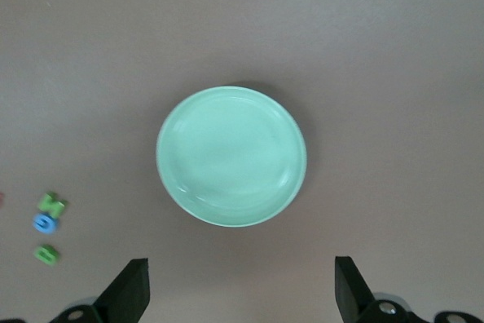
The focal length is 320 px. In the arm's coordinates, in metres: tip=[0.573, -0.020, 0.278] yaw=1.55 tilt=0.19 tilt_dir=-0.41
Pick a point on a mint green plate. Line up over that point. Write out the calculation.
Mint green plate: at (231, 152)
Spot straight below the gripper: (267, 133)
Gap right in the picture: about -0.050 m
Gap up in the picture: about -0.028 m
Picture right, in the arm's axes = (cos(yaw), sin(yaw)) = (cos(1.55), sin(1.55)) = (0.021, 1.000)
Picture up, in the arm's axes = (-sin(yaw), cos(yaw)) = (-1.000, 0.021)
Move = gap right * picture right + gap up * picture up = -0.050 * (0.021, 1.000) + (-0.028) * (-1.000, 0.021) = (0.027, -0.051) m
New position = tip + move = (0.573, -0.020) + (0.027, -0.051) = (0.600, -0.071) m
Length of the move = sqrt(0.027^2 + (-0.051)^2) = 0.058 m
Already lined up (within 0.02 m)? 0.058 >= 0.02, so no
